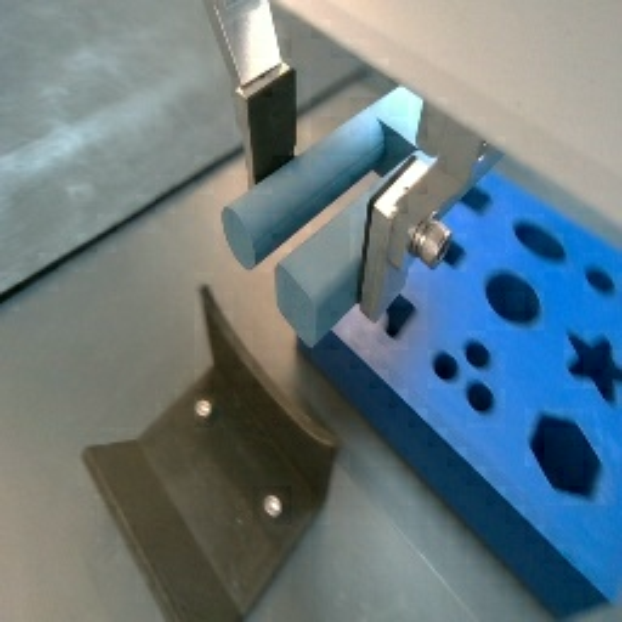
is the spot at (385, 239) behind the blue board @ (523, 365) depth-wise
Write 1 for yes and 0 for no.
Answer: 0
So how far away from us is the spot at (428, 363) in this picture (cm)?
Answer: 26.4 cm.
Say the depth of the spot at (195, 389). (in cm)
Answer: 29.3 cm.
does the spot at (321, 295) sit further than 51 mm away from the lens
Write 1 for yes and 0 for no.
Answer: 1
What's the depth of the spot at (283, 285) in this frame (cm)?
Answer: 13.1 cm.
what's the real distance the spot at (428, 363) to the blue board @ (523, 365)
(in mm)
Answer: 68 mm.
